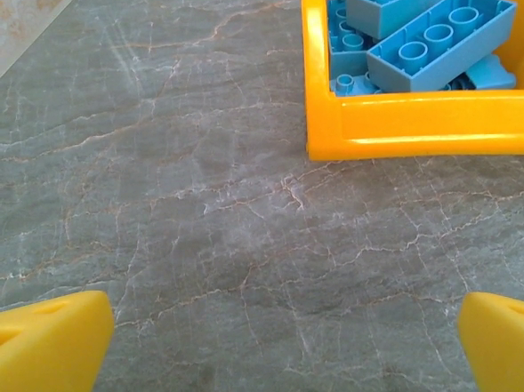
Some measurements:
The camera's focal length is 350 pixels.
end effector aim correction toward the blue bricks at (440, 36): 7.9 centimetres to the right; 6.0 centimetres up.
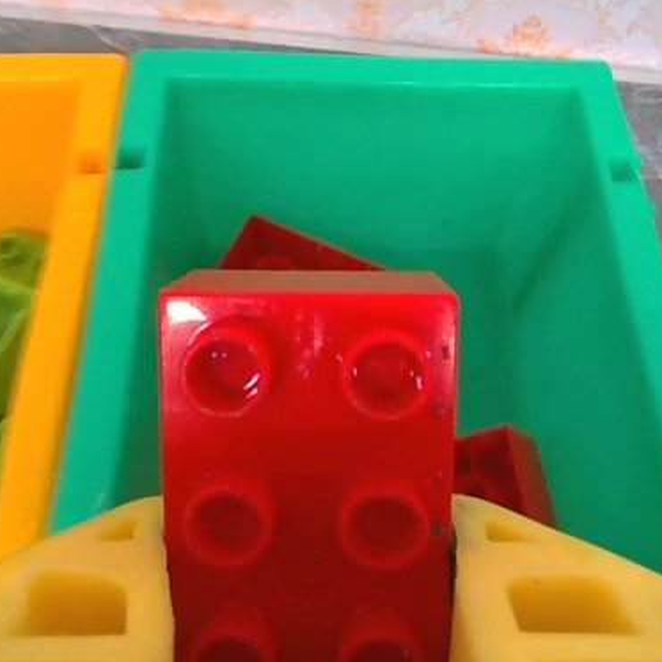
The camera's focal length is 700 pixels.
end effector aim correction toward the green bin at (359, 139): 1.0 centimetres to the right; 2.5 centimetres up.
